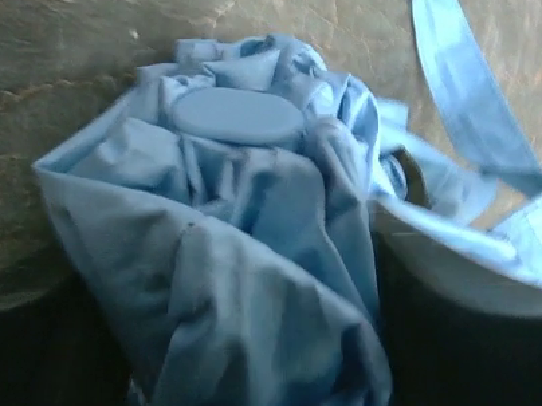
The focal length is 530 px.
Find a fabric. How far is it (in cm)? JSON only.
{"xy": [224, 259], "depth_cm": 8.1}
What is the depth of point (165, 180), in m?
0.10
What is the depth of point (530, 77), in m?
0.41
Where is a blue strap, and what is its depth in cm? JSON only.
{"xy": [451, 67], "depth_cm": 28.0}
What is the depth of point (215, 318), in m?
0.08
